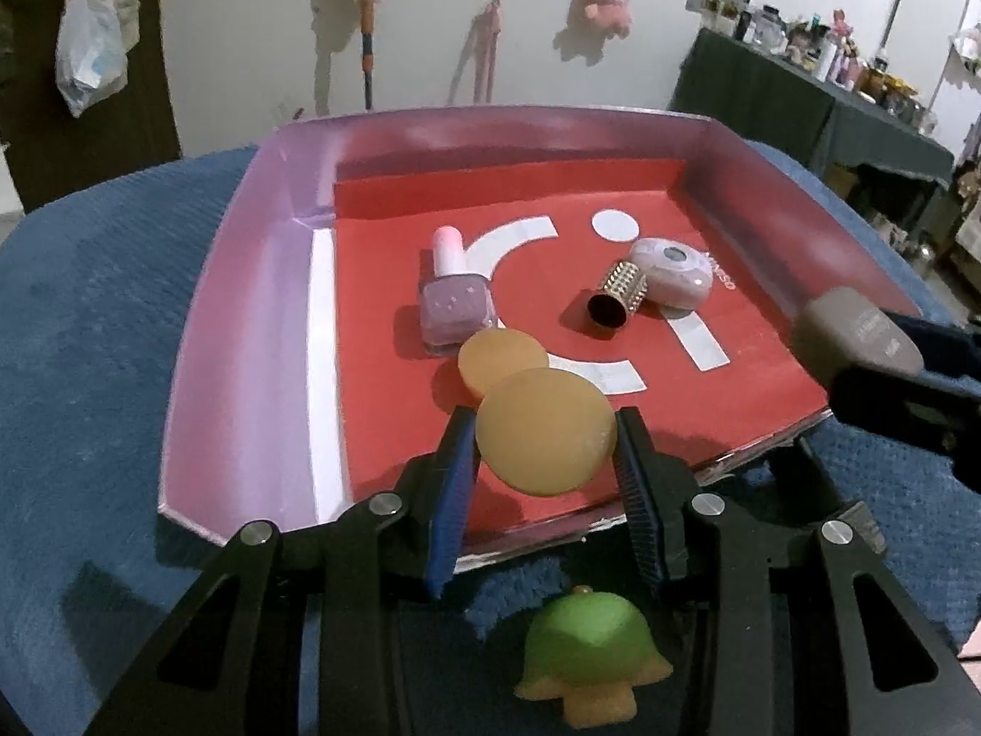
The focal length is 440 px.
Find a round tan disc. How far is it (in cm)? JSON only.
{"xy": [545, 424], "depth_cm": 11.4}
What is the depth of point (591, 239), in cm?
28.0
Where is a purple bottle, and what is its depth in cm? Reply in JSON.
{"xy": [458, 307], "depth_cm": 19.6}
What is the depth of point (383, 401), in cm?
17.7
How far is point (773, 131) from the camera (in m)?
1.15
